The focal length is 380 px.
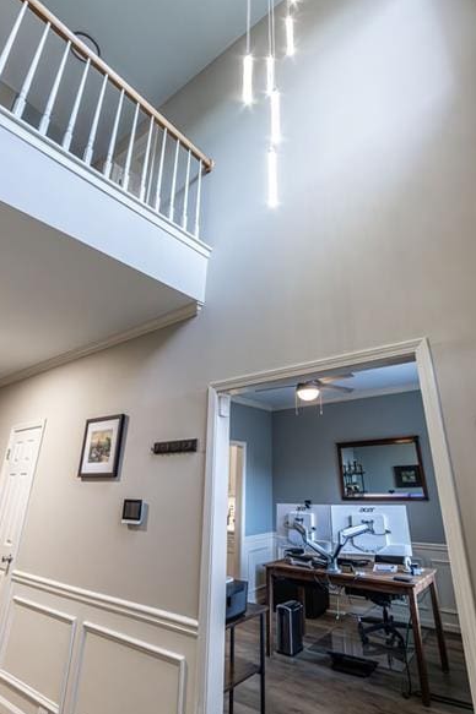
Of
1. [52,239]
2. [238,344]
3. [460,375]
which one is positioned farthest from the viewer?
[238,344]

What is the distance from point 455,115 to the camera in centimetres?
185

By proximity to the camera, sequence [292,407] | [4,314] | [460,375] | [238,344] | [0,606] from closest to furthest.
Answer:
[460,375]
[238,344]
[4,314]
[0,606]
[292,407]

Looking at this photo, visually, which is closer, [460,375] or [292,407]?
[460,375]

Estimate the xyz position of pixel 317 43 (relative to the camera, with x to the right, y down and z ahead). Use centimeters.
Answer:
(63, -252, 283)

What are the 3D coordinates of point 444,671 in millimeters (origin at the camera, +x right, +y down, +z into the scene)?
(1817, 2731, 3428)

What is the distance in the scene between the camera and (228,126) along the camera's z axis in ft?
11.0

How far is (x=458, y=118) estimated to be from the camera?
6.04ft

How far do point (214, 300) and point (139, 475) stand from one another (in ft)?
4.39

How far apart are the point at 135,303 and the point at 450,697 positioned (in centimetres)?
382

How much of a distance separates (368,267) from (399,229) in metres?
0.25

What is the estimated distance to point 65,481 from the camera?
3385mm

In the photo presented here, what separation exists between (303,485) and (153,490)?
3.88m

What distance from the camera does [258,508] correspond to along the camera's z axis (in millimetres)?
6048

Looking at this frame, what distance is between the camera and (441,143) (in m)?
1.88

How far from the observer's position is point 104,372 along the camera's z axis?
11.2ft

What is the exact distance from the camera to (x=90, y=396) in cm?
346

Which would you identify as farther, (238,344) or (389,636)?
(389,636)

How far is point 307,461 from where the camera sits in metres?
6.11

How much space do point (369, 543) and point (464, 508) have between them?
2.60 meters

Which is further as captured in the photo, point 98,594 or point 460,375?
point 98,594

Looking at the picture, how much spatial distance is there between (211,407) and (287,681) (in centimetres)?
267

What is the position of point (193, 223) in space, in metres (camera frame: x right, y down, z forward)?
(-0.39, -1.20, 3.35)
